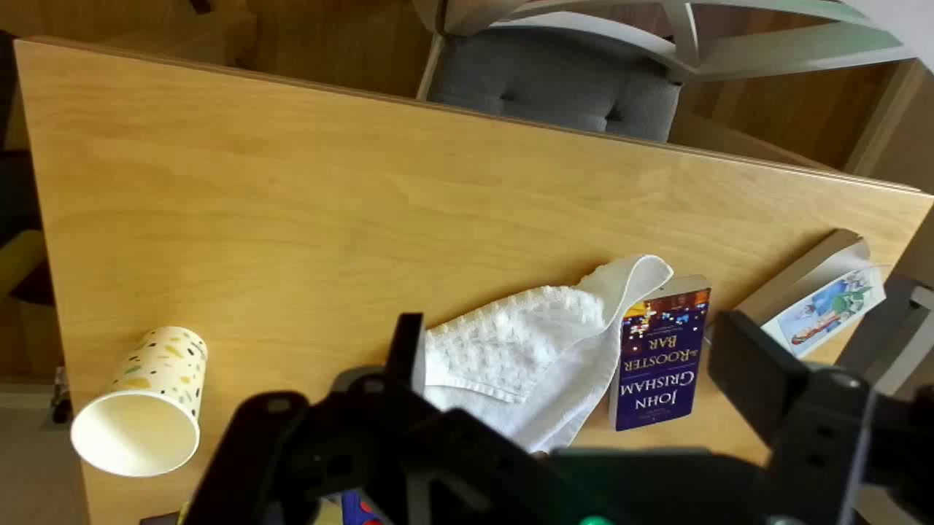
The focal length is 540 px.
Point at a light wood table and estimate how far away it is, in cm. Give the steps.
Location: (255, 240)
Endpoints: (54, 286), (805, 169)
Apparent size = √((805 - 54)² + (286 - 169)²) = 760 px
True size ≈ 74.6 cm
Depth = focal length × true size / apparent size = 540 × 74.6 / 760 = 53.0 cm
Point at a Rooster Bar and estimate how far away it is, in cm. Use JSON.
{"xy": [660, 364], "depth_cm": 64.6}
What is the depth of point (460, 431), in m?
0.093
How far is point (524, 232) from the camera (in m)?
0.541
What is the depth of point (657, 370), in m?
0.649
